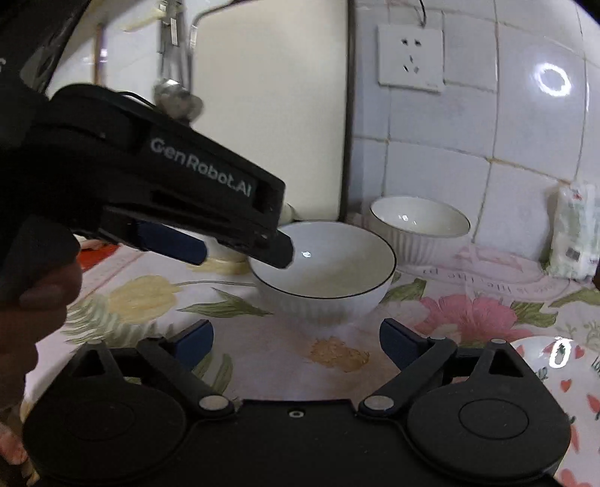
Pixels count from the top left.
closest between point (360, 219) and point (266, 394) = point (266, 394)
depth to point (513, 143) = 274 millimetres
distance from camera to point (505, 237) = 343 millimetres
